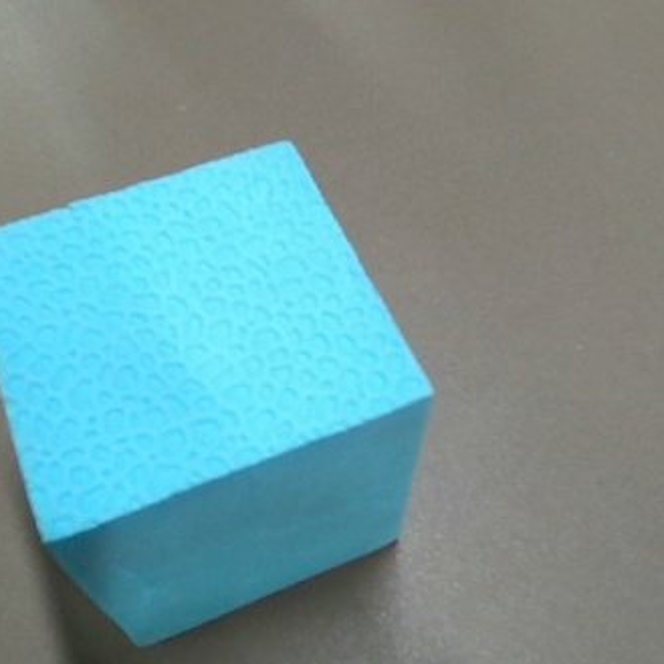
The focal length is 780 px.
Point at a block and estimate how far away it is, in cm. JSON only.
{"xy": [214, 384], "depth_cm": 11.8}
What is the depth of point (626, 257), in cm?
21.0
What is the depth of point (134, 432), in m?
0.114
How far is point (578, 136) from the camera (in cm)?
23.1
